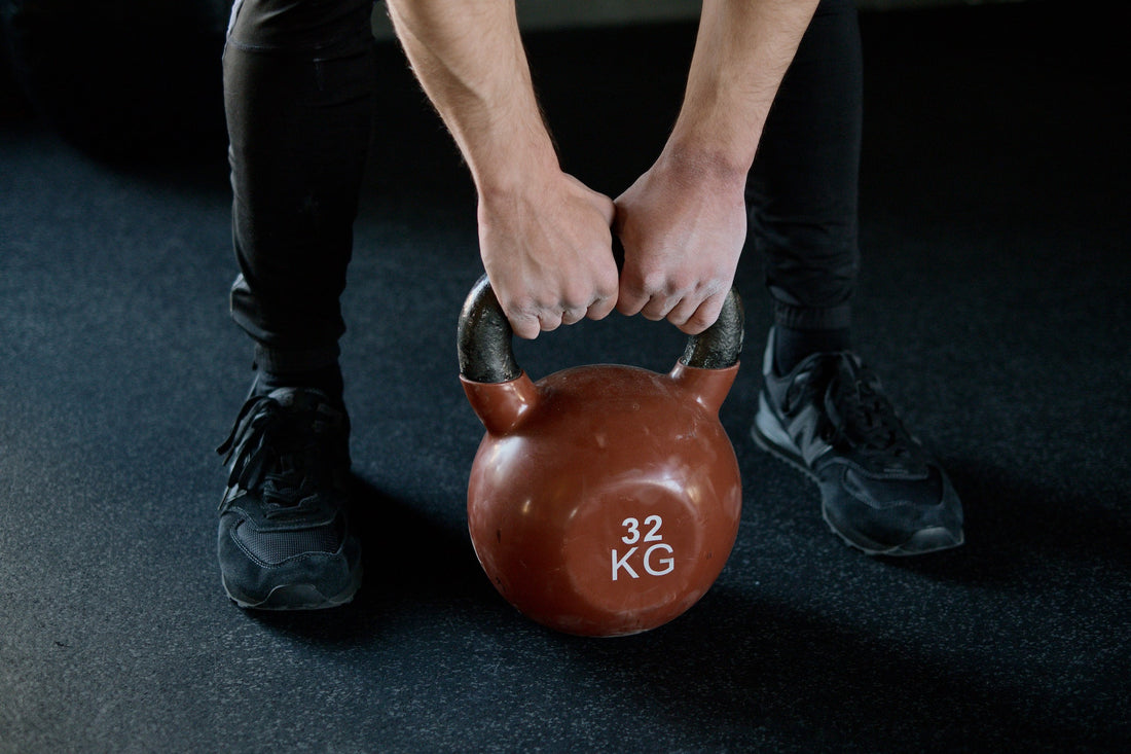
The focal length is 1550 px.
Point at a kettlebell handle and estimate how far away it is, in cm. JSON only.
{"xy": [499, 334], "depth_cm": 110.2}
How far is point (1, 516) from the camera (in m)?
1.300
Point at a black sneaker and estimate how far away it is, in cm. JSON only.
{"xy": [858, 457], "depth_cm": 130.8}
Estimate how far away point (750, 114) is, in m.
1.087
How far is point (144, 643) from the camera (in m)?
1.167
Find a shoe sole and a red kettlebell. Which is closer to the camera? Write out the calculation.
Shoe sole: pixel (840, 529), depth ≈ 127.9 cm
Red kettlebell: pixel (600, 476), depth ≈ 107.6 cm
Compare the depths: 107.6 < 127.9
Closer to the camera: red kettlebell
